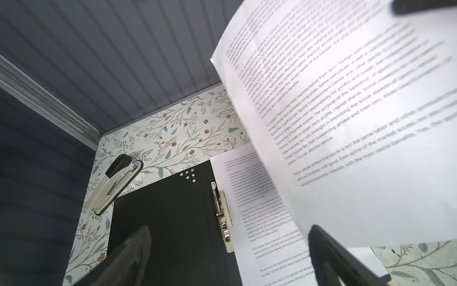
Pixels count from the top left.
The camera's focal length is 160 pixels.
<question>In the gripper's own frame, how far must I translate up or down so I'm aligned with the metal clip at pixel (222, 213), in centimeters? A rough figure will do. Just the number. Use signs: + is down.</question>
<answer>19</answer>
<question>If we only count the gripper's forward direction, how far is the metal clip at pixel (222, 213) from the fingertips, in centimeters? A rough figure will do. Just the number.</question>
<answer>18</answer>
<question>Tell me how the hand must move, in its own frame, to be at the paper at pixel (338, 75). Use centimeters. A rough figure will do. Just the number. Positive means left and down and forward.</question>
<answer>-10, -7, 10</answer>
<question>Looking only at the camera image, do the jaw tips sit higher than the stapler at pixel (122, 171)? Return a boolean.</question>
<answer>false</answer>
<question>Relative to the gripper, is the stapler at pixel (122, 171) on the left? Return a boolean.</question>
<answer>true</answer>
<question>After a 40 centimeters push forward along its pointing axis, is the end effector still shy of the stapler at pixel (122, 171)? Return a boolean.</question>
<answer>false</answer>
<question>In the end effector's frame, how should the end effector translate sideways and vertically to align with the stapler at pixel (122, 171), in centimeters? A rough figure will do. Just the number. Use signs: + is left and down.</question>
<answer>28, 17</answer>
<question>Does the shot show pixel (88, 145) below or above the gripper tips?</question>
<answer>above</answer>
